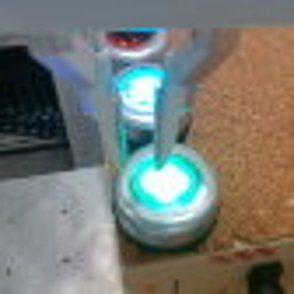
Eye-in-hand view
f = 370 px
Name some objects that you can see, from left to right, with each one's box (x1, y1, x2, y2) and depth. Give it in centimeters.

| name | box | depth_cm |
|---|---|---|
| black keyboard | [0, 46, 66, 140] | 176.3 |
| round silver button light | [98, 28, 168, 70] | 31.3 |
| round silver button light | [116, 144, 217, 248] | 21.9 |
| round silver button light | [116, 63, 192, 144] | 27.3 |
| black plastic part | [248, 262, 287, 294] | 28.9 |

